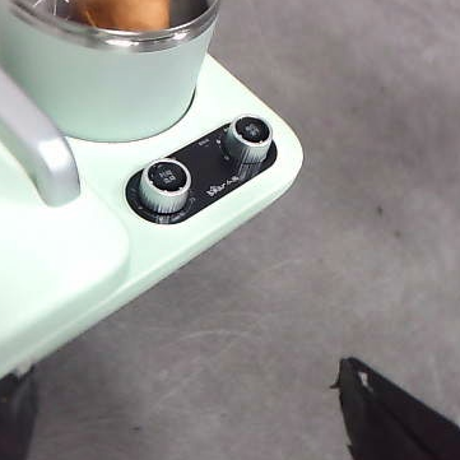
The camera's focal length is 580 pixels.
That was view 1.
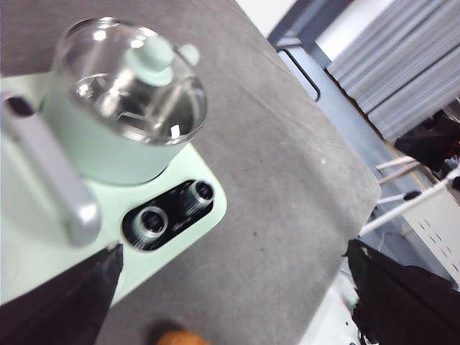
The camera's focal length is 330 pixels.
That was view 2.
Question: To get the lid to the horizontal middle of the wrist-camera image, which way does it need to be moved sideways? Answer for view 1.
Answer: right

